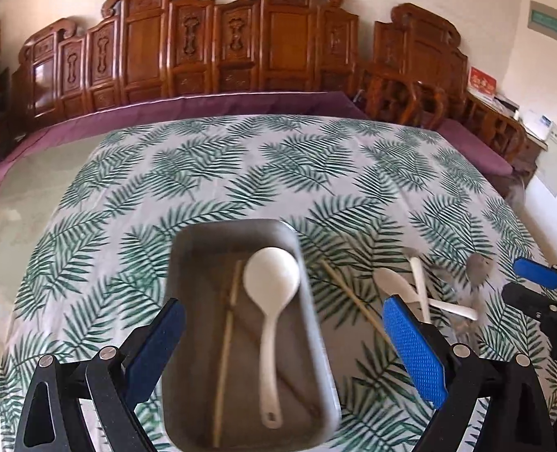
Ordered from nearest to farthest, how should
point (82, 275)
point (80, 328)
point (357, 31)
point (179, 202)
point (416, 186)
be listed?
point (80, 328) < point (82, 275) < point (179, 202) < point (416, 186) < point (357, 31)

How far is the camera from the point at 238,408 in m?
0.171

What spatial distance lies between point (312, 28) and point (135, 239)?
1.205 meters

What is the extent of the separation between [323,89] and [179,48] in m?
0.735

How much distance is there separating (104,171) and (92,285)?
261 millimetres

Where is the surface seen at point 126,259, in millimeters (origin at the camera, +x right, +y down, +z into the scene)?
(-187, 40, 268)

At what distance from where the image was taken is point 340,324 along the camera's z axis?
23.5 cm

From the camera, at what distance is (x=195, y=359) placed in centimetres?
19.9

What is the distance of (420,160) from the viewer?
19.44 inches

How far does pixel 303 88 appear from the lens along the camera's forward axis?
43.11 inches

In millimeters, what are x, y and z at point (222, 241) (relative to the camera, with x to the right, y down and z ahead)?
(-58, 16, 259)

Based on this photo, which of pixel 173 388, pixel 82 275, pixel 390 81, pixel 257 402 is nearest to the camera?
pixel 173 388

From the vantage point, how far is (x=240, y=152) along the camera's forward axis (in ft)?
1.456

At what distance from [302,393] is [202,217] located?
0.244 metres

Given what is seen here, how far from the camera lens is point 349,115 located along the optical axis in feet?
2.998

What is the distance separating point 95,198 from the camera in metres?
0.341

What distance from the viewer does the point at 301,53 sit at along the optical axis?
996 millimetres

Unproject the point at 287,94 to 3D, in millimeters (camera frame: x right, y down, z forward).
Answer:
(38, -595, 1028)

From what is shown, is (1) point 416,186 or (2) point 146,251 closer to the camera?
(2) point 146,251

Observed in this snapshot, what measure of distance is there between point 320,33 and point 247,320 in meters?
1.264

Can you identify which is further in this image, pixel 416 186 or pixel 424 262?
pixel 416 186

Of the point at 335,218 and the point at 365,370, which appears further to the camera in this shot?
the point at 335,218

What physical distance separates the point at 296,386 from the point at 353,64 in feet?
4.317
